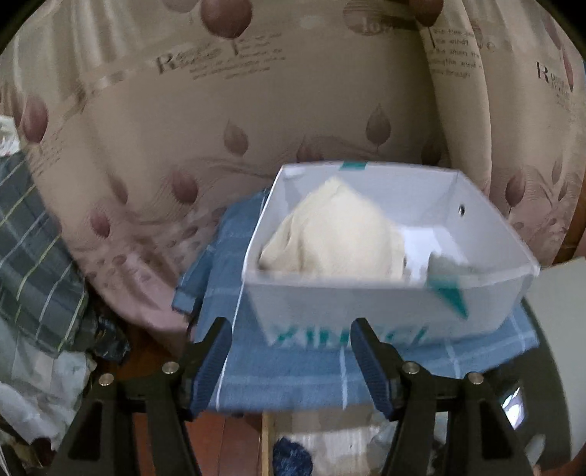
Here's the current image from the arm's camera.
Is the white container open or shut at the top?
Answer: The white container is open at the top.
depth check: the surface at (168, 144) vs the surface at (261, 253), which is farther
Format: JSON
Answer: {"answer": "surface at (168, 144)"}
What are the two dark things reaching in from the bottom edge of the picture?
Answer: Black gripper fingers
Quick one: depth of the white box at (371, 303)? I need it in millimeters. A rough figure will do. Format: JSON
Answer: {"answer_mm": 176}
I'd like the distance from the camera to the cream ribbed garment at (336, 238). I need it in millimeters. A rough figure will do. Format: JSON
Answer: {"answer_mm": 219}
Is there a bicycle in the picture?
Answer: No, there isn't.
